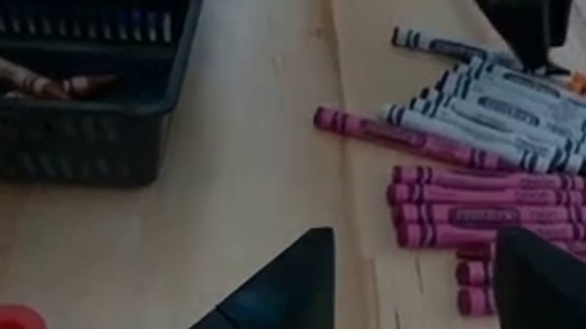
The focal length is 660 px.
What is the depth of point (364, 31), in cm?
34.3
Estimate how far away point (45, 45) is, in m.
0.302
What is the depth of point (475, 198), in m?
0.258
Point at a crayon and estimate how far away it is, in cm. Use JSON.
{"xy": [407, 140], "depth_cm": 27.9}
